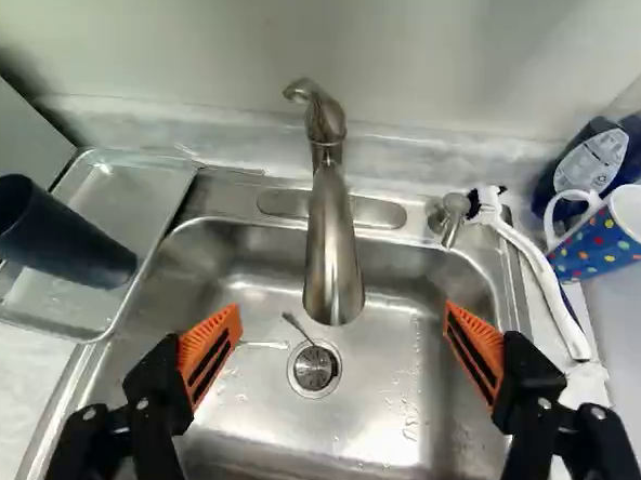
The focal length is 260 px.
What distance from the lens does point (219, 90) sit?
0.421 m

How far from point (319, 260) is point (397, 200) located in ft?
0.989

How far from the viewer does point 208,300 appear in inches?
22.36

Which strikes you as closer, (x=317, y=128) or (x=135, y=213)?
(x=317, y=128)

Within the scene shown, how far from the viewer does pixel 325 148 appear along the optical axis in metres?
0.313

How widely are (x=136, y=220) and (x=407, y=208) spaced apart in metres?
0.466

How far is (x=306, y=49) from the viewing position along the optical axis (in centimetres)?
34.1

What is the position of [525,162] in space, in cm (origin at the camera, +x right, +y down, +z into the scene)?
(32.2, -12.2, 38.4)

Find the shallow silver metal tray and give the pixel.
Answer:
[113,185]

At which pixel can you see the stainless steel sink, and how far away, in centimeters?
[391,417], 47.2 centimeters

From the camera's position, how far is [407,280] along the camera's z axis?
1.670ft

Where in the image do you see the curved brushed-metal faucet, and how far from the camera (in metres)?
[332, 247], 0.196 metres

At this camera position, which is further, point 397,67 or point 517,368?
point 397,67

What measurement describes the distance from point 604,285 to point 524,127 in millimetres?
253

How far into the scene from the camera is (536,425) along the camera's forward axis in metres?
0.086

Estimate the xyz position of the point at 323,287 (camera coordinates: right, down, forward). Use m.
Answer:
(0.002, 0.035, 0.193)

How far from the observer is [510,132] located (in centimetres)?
38.0

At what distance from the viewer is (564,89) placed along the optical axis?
312 millimetres

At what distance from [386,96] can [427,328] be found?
1.465 feet

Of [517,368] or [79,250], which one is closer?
[517,368]
